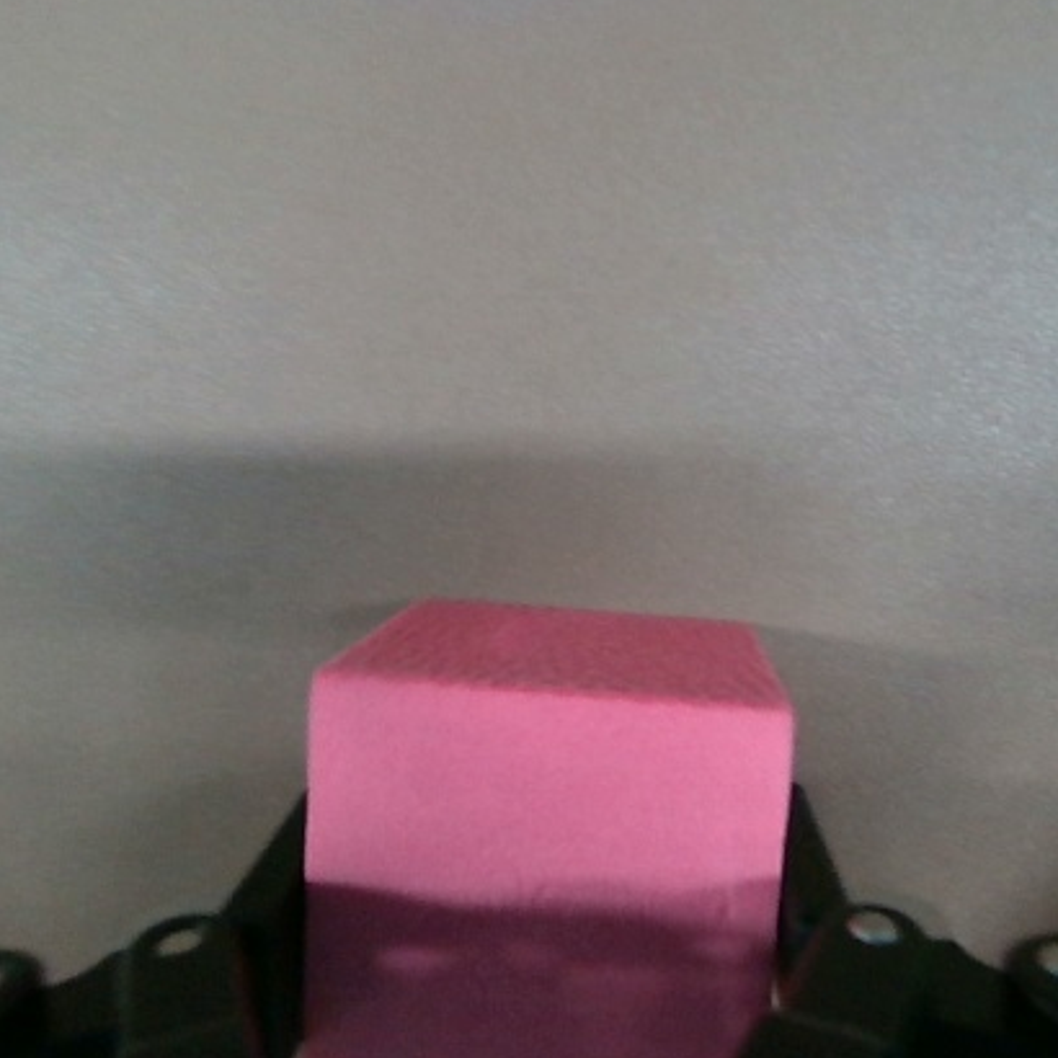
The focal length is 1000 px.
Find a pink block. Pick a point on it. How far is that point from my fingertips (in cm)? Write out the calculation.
Where the fingertips would meet: pixel (554, 821), depth ≈ 16.4 cm
Pink block: pixel (553, 788), depth ≈ 12.2 cm
Ahead = object depth − fingertip depth = 12.2 − 16.4 = -4.2 cm
Right of the fingertips ≈ 0.3 cm
Down from the fingertips ≈ -1.9 cm
Straight-line distance = √(ahead² + right² + down²) = √((-4.2)² + 0.3² + (-1.9)²) = 4.6 cm
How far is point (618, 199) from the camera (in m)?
0.178
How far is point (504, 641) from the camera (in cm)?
14.9
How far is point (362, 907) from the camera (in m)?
0.122
